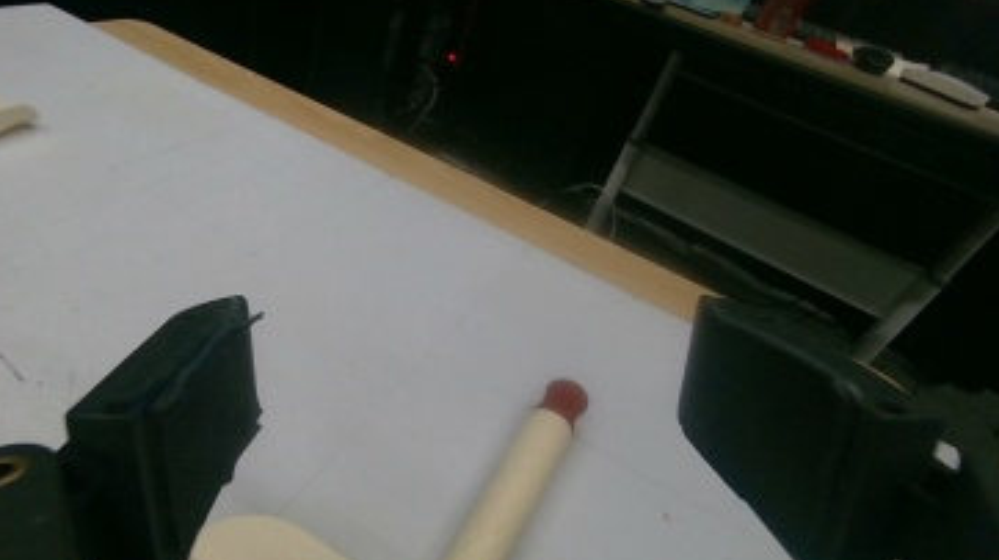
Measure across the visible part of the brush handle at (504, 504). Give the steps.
Real size ~ 1.9 cm
Edges: (483, 493), (527, 516)
Size in pixels = sqrt((527 - 483)**2 + (516 - 493)**2) = 50 px
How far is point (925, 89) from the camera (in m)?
1.03
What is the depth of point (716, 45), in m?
0.98
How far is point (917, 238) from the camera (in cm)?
135.6
